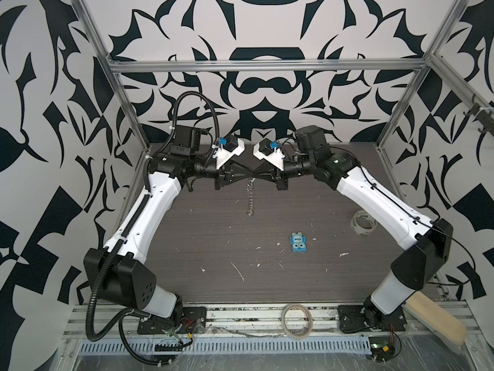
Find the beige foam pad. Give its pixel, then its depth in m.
(454, 330), 0.713 m
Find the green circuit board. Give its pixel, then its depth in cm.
(382, 349), 71.6 cm
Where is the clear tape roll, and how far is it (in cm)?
(310, 313), 75.8 cm
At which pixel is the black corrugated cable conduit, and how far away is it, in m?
(91, 334), 0.361 m
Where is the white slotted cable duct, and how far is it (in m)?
(202, 345), 0.716 m
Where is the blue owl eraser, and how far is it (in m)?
(299, 242), 0.899 m
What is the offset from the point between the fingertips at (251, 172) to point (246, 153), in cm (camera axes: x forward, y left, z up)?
-8.5, 1.2, 4.7
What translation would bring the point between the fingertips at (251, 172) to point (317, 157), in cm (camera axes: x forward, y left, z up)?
-10.5, -15.8, 3.7
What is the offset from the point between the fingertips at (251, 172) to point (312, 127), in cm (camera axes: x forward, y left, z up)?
-10.3, -14.8, 10.8
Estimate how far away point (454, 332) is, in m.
0.711
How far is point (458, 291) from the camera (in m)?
0.816
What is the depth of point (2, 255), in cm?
55.2
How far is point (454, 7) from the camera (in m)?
0.794
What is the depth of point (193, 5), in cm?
80.0
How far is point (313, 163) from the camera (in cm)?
59.3
